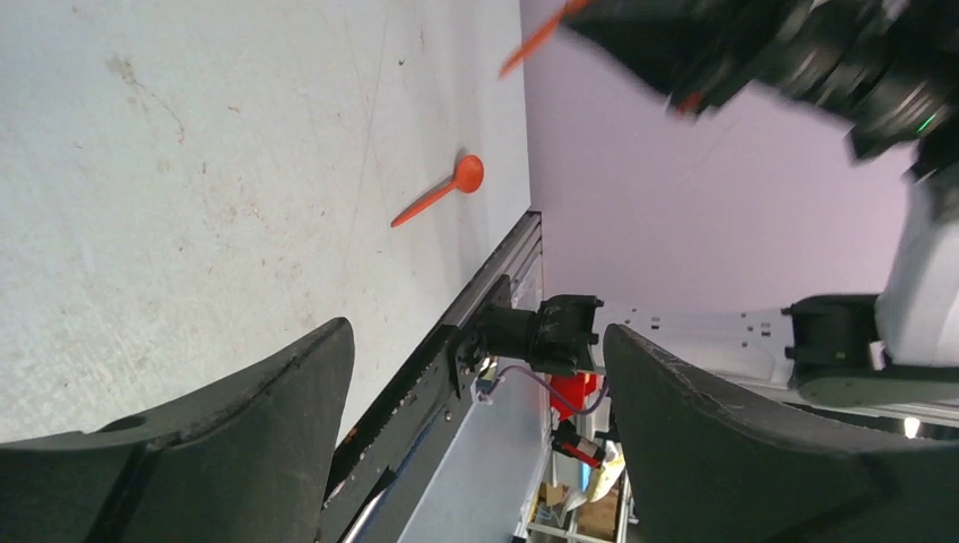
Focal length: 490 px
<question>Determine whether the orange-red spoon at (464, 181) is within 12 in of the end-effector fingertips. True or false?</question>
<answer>False.</answer>
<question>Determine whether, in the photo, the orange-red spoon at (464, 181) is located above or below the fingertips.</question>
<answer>Above.</answer>
